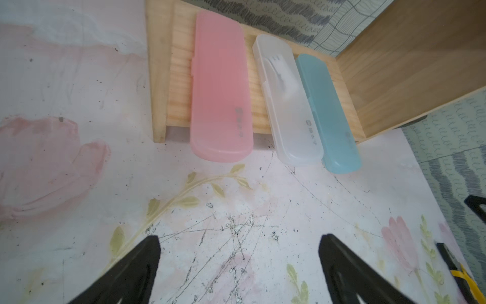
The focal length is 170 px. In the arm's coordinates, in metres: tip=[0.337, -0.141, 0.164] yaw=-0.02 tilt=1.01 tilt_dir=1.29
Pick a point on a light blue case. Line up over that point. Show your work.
Light blue case: at (341, 158)
Spot straight below the gripper: (196, 244)
Gap right in the image ≈ 0.198 m
Gap up in the image ≈ 0.108 m
Image right, in the arm's axes = (cos(yaw), sin(yaw)) = (cos(-0.02), sin(-0.02)) = (1.000, -0.020)
Image up, in the arm's axes = (-sin(yaw), cos(yaw)) = (0.020, 1.000)
Move = gap right × image right + gap up × image up = 0.198 × (1.000, -0.020) + 0.108 × (0.020, 1.000) = (0.200, 0.104) m
New position = tip + move = (0.337, -0.141) + (0.200, 0.104) = (0.537, -0.037) m
Length of the move = √(0.200² + 0.104²) = 0.225 m
Already lined up (within 0.02 m)? 0.225 ≥ 0.02, so no
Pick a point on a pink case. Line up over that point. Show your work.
Pink case: at (221, 127)
Spot straight below the gripper: (196, 244)
Gap right in the image ≈ 0.003 m
Gap up in the image ≈ 0.112 m
Image right, in the arm's axes = (cos(yaw), sin(yaw)) = (cos(-0.02), sin(-0.02)) = (1.000, -0.020)
Image up, in the arm's axes = (-sin(yaw), cos(yaw)) = (0.020, 1.000)
Move = gap right × image right + gap up × image up = 0.003 × (1.000, -0.020) + 0.112 × (0.020, 1.000) = (0.005, 0.112) m
New position = tip + move = (0.337, -0.141) + (0.005, 0.112) = (0.342, -0.029) m
Length of the move = √(0.005² + 0.112²) = 0.112 m
Already lined up (within 0.02 m)? 0.112 ≥ 0.02, so no
